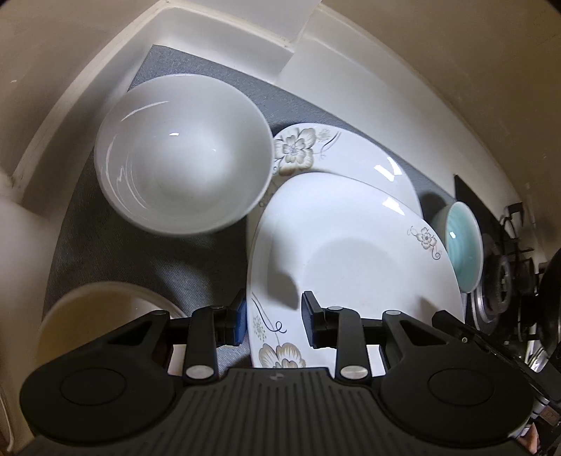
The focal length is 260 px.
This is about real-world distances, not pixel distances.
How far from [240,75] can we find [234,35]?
45 mm

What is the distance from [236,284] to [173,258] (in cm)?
5.1

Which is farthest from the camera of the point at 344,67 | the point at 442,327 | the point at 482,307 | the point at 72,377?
the point at 482,307

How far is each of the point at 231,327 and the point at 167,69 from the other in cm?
23.0

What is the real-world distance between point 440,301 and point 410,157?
0.707 ft

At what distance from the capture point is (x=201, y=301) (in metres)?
0.18

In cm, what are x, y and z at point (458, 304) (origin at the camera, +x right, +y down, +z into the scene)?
(18.5, 6.9, 21.8)

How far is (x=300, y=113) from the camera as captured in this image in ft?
0.81

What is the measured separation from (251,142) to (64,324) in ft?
0.57

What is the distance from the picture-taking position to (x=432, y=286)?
0.22 meters

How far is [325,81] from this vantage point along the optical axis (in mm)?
290

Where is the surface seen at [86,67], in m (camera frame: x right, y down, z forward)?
(-0.145, -0.129, 0.126)

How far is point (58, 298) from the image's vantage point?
138 mm

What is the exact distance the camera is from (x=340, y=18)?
0.27 meters

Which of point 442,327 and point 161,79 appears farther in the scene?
point 442,327

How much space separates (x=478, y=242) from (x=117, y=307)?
432 millimetres

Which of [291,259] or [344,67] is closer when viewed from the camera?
[291,259]

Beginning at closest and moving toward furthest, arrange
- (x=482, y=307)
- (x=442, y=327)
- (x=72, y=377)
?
1. (x=72, y=377)
2. (x=442, y=327)
3. (x=482, y=307)

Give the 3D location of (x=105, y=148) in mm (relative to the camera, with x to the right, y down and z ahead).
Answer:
(-99, -52, 121)

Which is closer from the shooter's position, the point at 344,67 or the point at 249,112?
the point at 249,112

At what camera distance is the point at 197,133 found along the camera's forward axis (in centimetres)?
17.7

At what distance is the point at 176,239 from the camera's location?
0.605ft

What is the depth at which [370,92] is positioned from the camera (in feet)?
1.07
